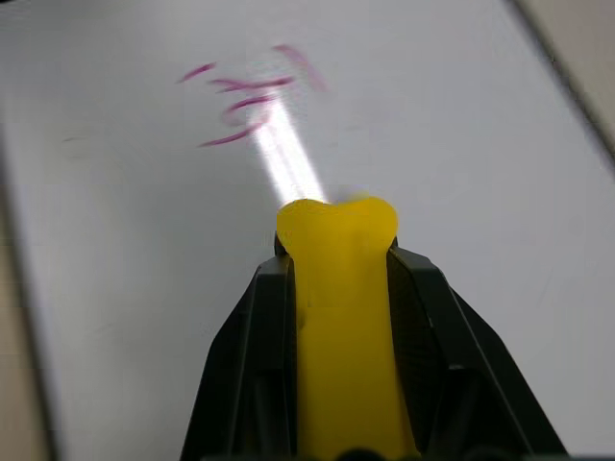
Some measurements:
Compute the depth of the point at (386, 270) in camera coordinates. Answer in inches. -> 3.6 inches
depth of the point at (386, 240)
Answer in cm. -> 9.4 centimeters
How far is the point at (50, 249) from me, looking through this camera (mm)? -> 119 millimeters
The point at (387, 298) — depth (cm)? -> 8.8 centimeters
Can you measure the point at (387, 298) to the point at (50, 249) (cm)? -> 10.5 centimeters
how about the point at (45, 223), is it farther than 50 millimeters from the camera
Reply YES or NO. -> YES
